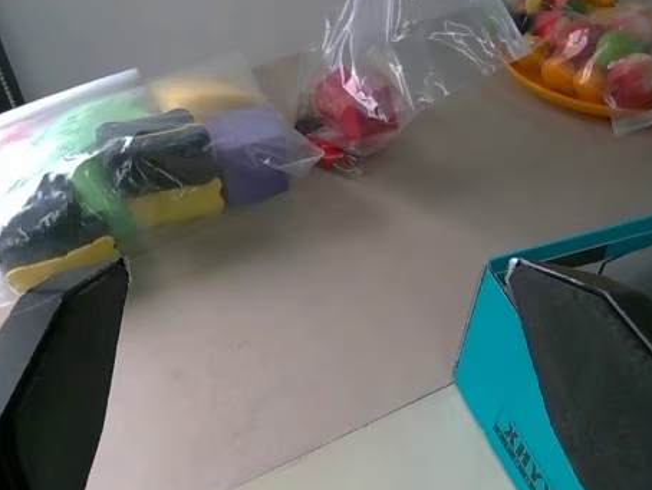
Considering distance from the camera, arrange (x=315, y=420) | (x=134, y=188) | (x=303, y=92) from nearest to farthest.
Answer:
(x=315, y=420) → (x=134, y=188) → (x=303, y=92)

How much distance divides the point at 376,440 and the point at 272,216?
16.9cm

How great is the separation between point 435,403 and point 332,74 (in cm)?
22.1

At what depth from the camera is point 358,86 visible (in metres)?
0.35

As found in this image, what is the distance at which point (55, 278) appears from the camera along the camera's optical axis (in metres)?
0.08

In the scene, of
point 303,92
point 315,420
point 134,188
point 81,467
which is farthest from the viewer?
point 303,92

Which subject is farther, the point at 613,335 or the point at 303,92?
the point at 303,92

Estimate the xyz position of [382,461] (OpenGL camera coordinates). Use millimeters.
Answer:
(25, -97, -253)

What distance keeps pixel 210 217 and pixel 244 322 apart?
91mm

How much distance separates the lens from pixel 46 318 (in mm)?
70

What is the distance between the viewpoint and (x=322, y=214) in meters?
0.37

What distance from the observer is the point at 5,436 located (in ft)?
0.19

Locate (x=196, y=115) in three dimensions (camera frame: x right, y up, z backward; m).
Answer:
(-0.084, 0.084, -0.358)

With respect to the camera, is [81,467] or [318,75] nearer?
[81,467]

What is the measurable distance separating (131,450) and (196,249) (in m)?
0.14

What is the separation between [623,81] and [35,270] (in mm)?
408

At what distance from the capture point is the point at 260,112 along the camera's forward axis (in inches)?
14.58

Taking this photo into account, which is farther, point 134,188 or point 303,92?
point 303,92

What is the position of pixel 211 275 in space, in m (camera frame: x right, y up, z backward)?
(-0.070, -0.018, -0.338)

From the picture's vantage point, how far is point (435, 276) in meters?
0.33

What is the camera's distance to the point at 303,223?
14.53 inches

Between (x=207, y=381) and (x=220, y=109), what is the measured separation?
0.593 feet

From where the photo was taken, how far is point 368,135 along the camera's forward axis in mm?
368
